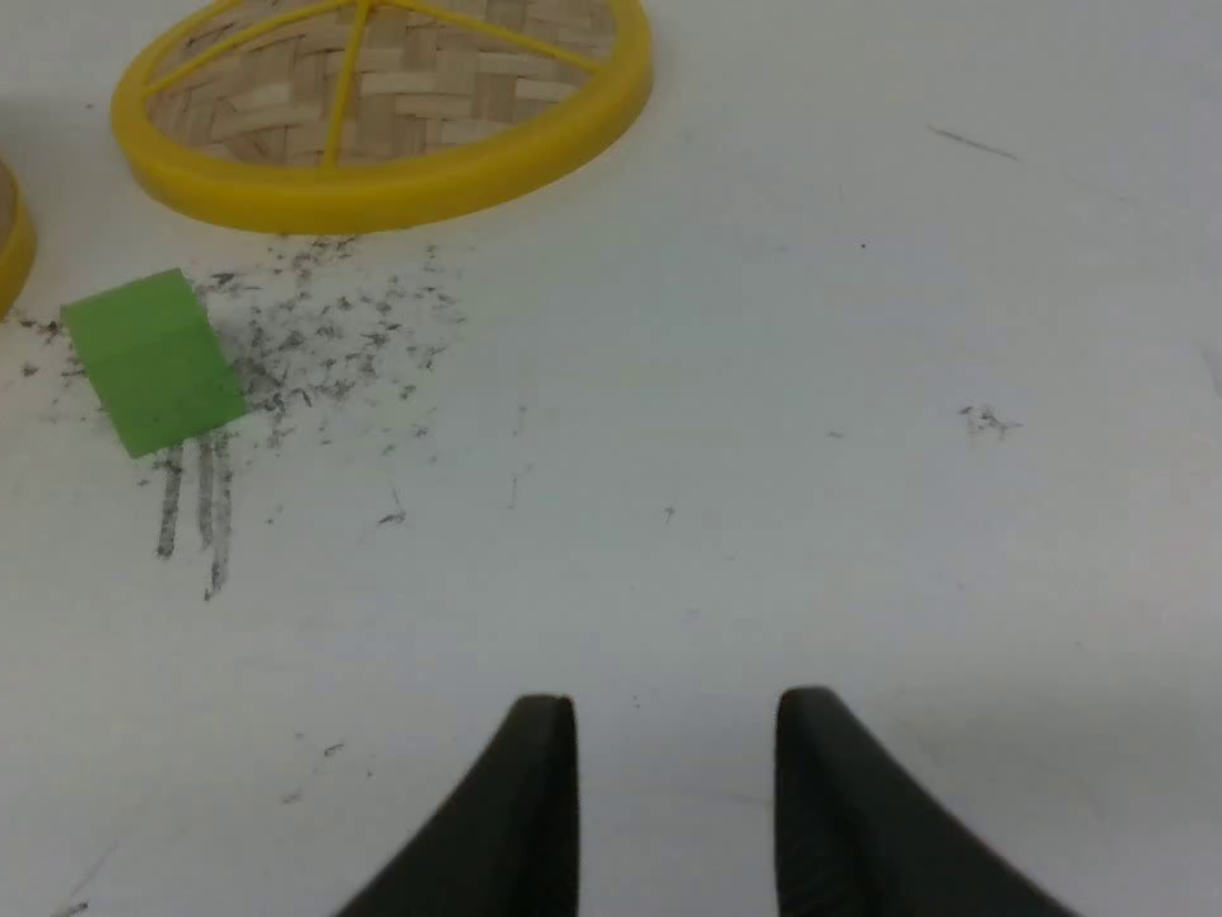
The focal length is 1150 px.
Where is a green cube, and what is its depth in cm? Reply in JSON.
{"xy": [155, 362], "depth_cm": 31.5}
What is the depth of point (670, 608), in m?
0.27
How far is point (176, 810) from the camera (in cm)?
24.5
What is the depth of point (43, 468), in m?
0.33
